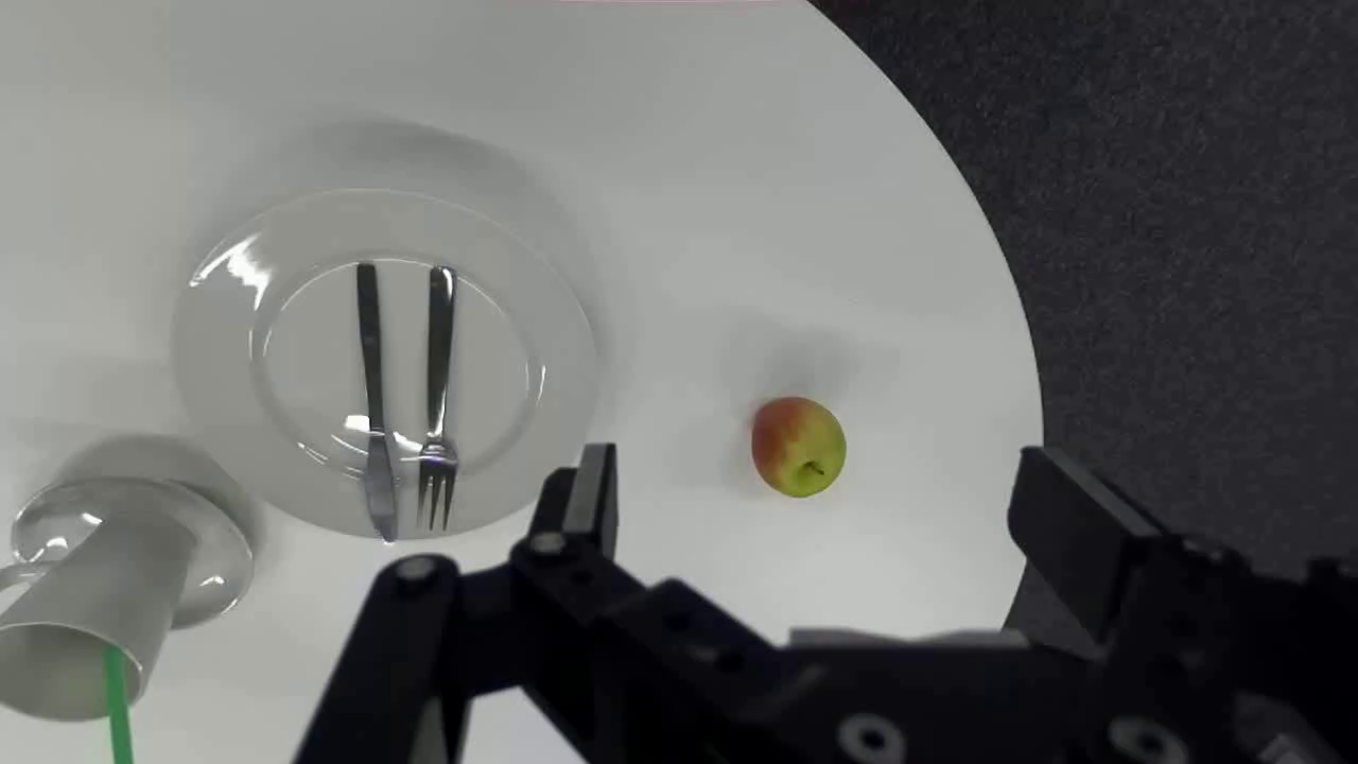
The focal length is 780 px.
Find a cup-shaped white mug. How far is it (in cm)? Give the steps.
Location: (97, 603)
Edge pixels: (98, 527), (98, 717)
Apparent span = 717 - 527 = 190 px
True span: about 11.5 cm
Depth = focal length * true span / apparent span = 780 * 11.5 / 190 = 47.2 cm
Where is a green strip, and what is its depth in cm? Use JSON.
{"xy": [115, 691], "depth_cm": 44.2}
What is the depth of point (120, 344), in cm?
46.5
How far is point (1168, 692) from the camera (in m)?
0.083
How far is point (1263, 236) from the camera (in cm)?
151.4
